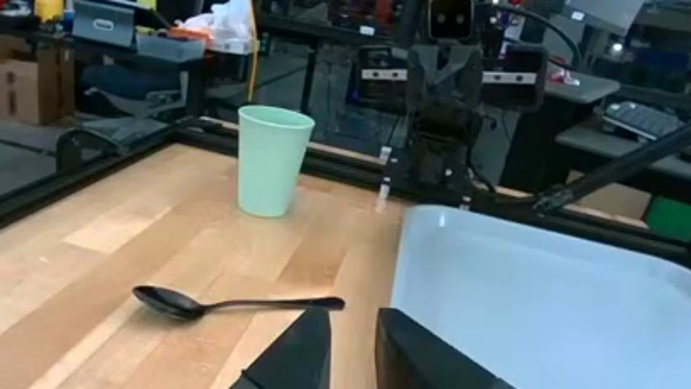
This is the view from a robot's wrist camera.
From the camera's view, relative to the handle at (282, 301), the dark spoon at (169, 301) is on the left.
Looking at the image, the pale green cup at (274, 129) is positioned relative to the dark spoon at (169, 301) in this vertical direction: up.
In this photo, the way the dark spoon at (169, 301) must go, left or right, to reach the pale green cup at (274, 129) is right.
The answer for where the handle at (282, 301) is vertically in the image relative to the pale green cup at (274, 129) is down.
